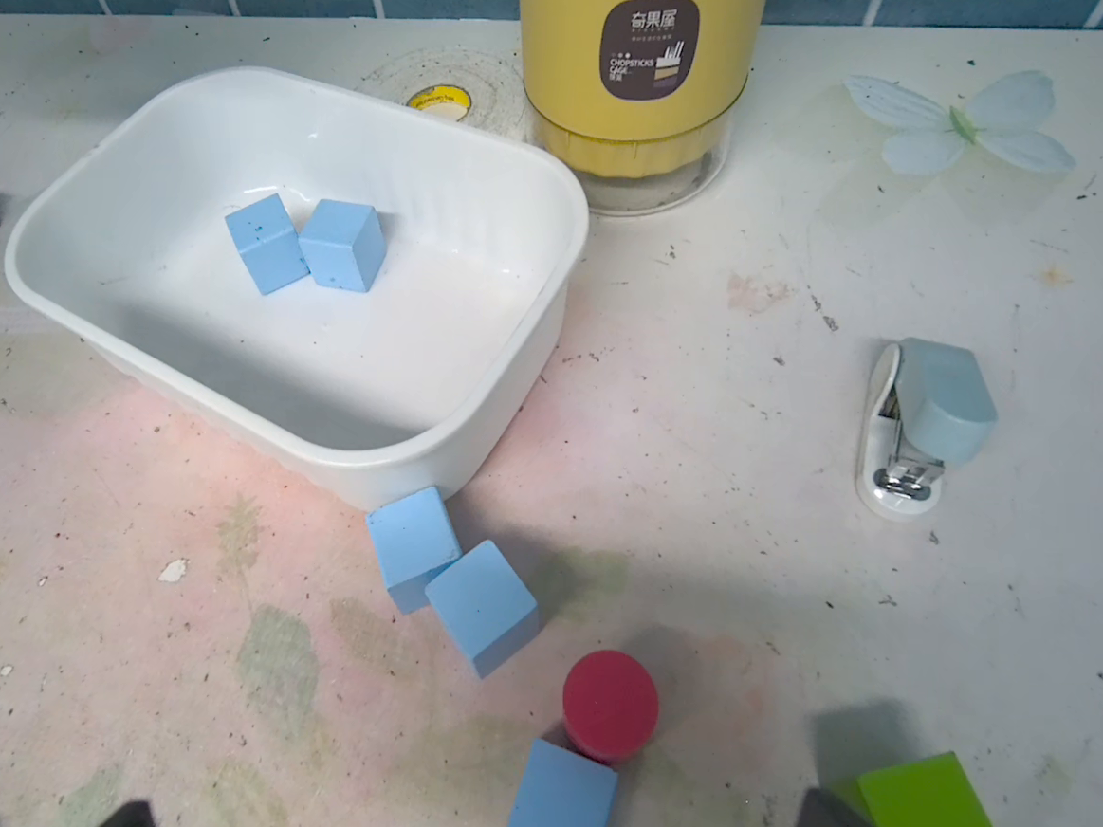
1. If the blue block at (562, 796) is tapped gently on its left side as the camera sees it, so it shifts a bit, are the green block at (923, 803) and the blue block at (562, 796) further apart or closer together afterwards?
closer together
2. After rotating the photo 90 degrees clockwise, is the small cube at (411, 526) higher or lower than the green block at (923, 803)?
higher
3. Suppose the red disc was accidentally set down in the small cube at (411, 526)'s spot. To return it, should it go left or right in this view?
right
